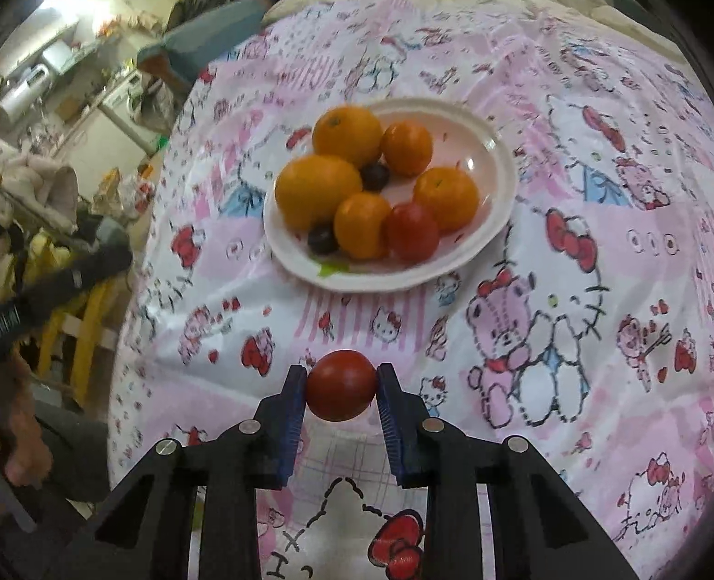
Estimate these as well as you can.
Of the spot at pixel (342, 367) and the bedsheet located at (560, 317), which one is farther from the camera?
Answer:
I'd go with the bedsheet located at (560, 317).
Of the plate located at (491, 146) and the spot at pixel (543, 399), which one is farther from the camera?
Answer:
I'd go with the plate located at (491, 146).
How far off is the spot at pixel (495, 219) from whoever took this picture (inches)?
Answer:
The camera is 6.0 inches from the spot at pixel (495, 219).
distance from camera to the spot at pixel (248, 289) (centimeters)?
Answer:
20.9 centimeters from the camera.
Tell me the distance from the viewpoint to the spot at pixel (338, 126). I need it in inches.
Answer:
7.7 inches or so.
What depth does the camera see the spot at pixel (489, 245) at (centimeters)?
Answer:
It's about 15.6 centimeters away.
